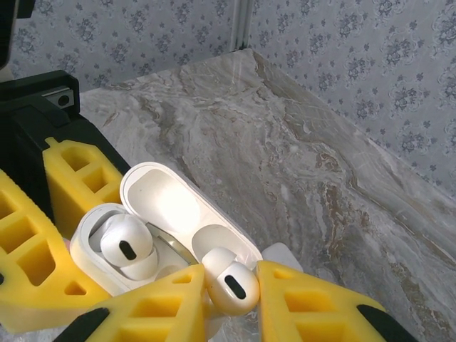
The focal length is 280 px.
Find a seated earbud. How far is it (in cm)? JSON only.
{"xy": [127, 246], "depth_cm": 8.3}
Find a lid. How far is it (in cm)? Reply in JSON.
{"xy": [179, 203], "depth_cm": 9.6}
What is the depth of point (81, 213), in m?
0.108
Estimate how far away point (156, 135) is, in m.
0.541
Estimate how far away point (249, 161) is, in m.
0.518
